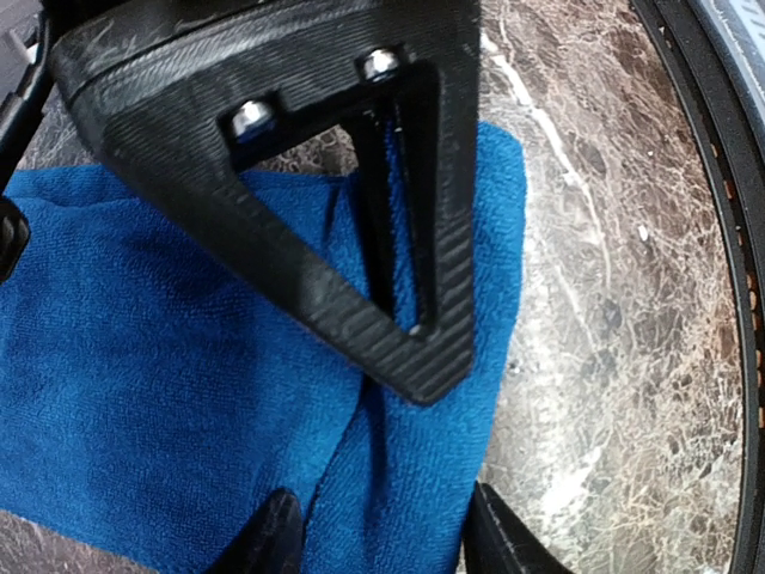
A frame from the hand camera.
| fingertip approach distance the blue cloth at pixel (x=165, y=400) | 0.8 inches |
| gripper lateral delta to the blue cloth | 2.5 inches left |
